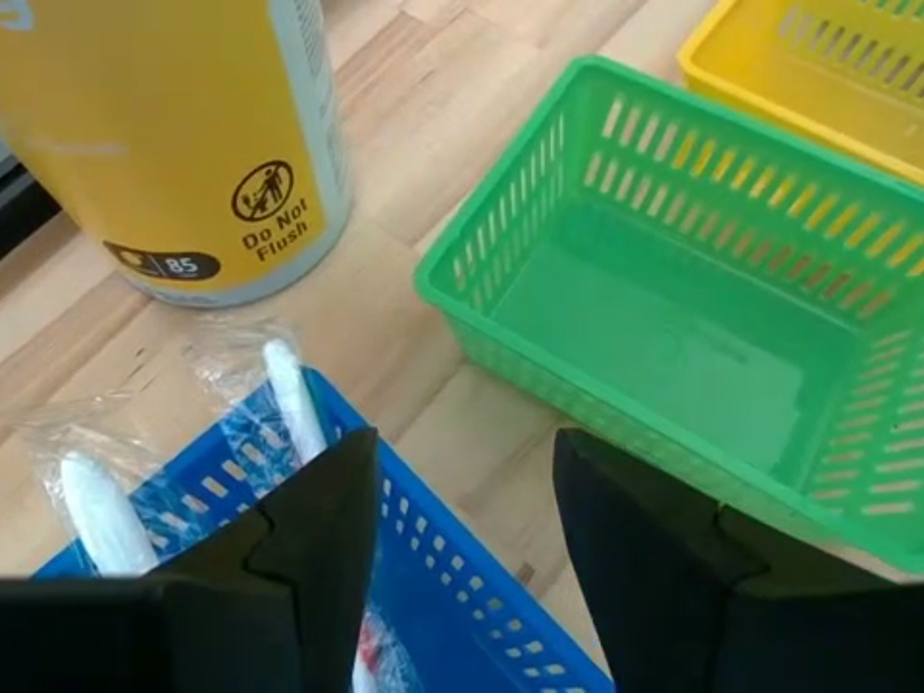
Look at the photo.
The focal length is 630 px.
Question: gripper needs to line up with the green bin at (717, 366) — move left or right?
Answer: right

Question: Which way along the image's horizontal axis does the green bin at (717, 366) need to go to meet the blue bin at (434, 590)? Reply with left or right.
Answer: left

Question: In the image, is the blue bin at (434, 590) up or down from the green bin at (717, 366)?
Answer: down

